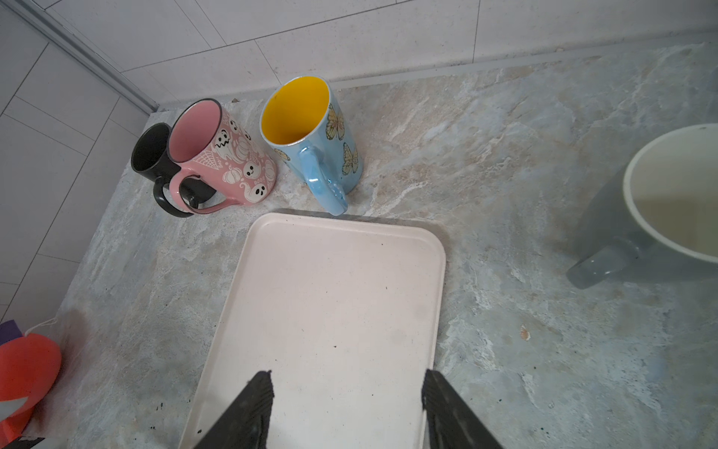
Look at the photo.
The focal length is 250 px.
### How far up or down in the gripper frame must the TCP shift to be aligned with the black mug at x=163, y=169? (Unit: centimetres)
Relative to where the jaws point in the wrist view, the black mug at x=163, y=169 is 1.3 centimeters up.

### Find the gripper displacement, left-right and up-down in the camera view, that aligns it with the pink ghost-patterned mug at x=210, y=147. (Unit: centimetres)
Getting the TCP in line with the pink ghost-patterned mug at x=210, y=147 takes 15.3 centimeters to the left and 4.9 centimeters up.

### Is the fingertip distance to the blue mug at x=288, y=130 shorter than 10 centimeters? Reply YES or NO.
NO

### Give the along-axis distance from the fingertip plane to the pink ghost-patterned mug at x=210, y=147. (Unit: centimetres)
Along where the gripper points, the separation between its tips and the pink ghost-patterned mug at x=210, y=147 is 24.5 centimeters.

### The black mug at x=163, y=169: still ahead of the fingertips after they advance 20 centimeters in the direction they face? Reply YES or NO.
YES

